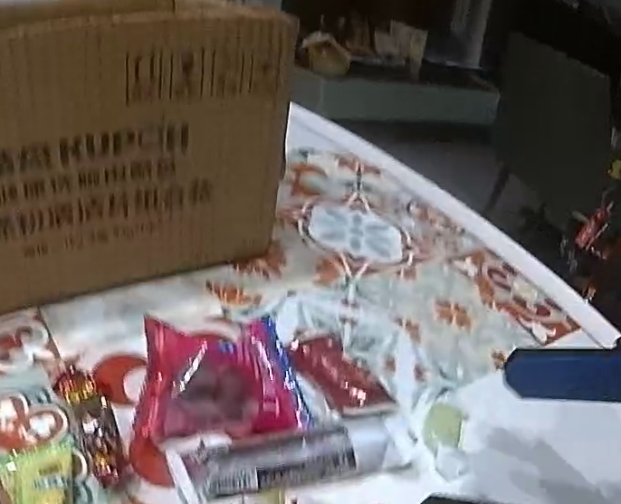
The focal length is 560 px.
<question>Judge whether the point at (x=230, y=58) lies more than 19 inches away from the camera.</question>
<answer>No</answer>
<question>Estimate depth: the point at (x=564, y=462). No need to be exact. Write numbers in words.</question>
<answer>Ten inches</answer>
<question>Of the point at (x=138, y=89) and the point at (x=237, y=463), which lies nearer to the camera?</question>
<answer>The point at (x=237, y=463)</answer>
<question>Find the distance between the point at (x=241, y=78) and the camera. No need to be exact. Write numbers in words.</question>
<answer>Eleven inches</answer>
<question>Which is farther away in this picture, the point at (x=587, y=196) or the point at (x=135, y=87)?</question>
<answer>The point at (x=587, y=196)</answer>
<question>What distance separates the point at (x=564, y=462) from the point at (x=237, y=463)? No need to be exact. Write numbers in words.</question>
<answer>Seven inches</answer>
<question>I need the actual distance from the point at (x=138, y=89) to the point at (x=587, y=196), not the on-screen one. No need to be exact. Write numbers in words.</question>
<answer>Fifty-six inches</answer>
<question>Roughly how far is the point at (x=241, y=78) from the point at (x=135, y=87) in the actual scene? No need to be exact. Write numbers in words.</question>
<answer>Two inches</answer>
